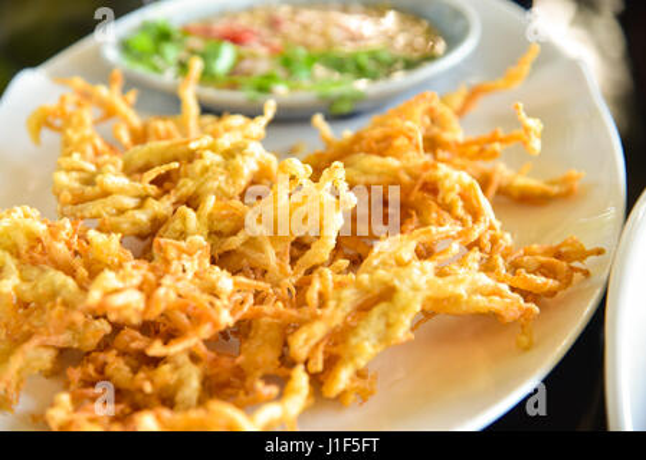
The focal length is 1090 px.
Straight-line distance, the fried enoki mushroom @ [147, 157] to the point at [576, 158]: 6 in.
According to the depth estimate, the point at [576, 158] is 15 in from the camera.
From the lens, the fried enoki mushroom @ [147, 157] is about 13 in away.
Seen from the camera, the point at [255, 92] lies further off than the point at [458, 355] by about 4 in.
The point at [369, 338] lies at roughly 11 in from the camera.
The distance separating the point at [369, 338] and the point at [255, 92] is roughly 6 in.
